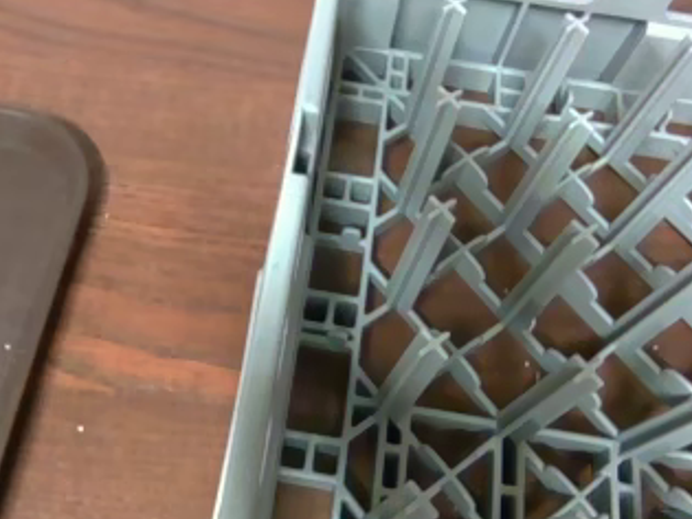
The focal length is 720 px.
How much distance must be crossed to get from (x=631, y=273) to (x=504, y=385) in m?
0.09

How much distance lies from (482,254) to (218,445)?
0.519ft

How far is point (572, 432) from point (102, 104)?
0.29m

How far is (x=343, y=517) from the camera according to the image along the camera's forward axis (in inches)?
11.31

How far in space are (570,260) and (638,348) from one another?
0.08 metres

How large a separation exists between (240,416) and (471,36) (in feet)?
0.88

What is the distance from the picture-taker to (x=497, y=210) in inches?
14.30

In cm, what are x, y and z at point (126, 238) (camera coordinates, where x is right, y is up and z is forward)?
(-11.0, 1.0, 34.8)

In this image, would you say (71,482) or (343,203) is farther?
(343,203)

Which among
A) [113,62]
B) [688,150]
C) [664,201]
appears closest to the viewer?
[688,150]

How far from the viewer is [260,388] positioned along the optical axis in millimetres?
218

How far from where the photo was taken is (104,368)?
1.032 feet

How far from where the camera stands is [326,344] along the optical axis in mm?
320

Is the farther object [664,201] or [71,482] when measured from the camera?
[664,201]

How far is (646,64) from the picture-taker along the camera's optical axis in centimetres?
39.7

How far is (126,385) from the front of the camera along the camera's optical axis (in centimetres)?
31.2

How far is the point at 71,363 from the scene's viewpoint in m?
0.31

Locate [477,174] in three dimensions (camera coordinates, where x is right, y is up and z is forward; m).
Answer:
(0.064, 0.041, 0.364)

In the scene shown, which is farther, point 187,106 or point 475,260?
point 187,106

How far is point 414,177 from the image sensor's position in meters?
0.35

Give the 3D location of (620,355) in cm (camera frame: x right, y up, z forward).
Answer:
(12.5, -4.5, 34.1)

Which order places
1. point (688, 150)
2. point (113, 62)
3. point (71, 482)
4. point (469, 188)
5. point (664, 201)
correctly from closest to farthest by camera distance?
point (71, 482) → point (688, 150) → point (664, 201) → point (469, 188) → point (113, 62)
